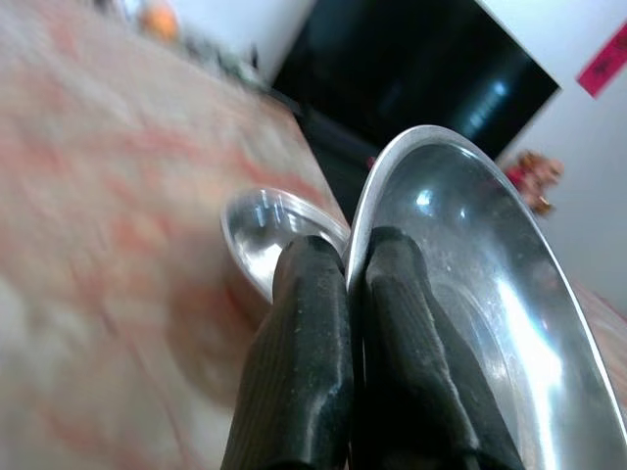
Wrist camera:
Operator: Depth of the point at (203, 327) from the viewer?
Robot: Approximately 9.5 inches.
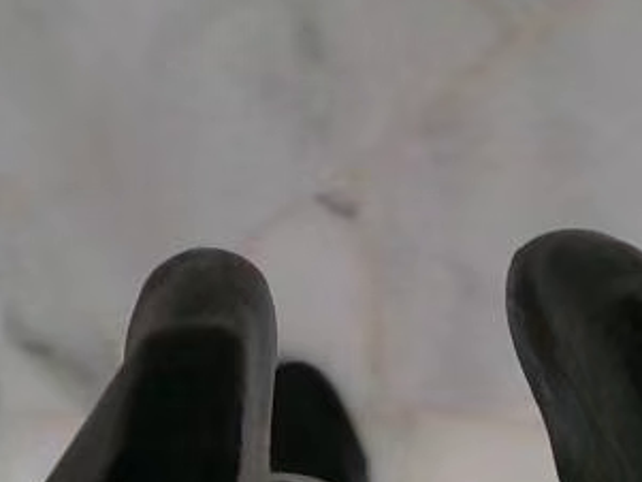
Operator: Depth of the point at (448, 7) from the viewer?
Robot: Approximately 26.0 inches.
